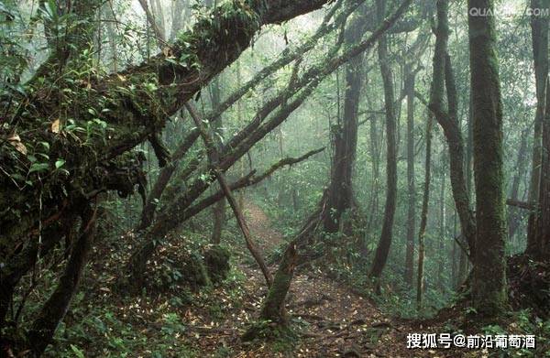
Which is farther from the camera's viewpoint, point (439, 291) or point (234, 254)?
point (439, 291)

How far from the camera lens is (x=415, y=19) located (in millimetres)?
13711

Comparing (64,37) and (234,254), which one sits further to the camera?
(234,254)

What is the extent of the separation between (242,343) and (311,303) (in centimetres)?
355

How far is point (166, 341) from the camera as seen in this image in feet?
19.3

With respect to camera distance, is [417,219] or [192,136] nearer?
[192,136]

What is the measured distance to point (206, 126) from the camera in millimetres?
8555

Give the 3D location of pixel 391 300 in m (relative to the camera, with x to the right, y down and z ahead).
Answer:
(3.21, 3.35, 11.52)

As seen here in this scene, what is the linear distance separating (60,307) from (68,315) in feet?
6.58

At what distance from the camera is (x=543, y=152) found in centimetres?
782

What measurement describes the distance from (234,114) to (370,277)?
28.9 feet

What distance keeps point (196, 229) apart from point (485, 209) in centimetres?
925

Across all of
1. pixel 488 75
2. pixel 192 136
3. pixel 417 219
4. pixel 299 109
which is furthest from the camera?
pixel 299 109

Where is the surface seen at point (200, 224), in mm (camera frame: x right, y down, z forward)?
(-2526, 1550, 14172)

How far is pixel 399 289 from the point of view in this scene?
13344 mm

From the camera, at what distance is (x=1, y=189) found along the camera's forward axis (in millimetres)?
2564

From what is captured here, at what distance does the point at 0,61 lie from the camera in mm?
3357

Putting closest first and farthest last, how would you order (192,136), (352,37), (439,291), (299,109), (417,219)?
1. (192,136)
2. (352,37)
3. (439,291)
4. (417,219)
5. (299,109)

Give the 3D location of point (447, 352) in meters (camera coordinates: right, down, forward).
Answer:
(2.39, 2.41, 5.79)

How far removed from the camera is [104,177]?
11.0ft

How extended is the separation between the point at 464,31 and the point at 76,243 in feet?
58.7

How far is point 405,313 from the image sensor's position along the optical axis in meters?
10.4

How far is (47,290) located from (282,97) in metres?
6.51
